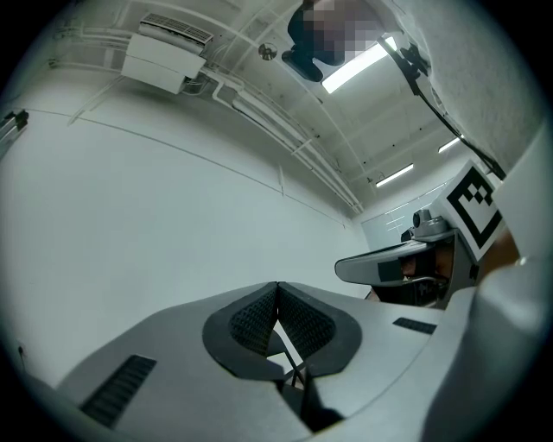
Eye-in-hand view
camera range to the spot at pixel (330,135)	2.48 m
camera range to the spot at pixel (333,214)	2.89 m
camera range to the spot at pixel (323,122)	2.21 m
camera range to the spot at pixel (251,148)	1.61 m
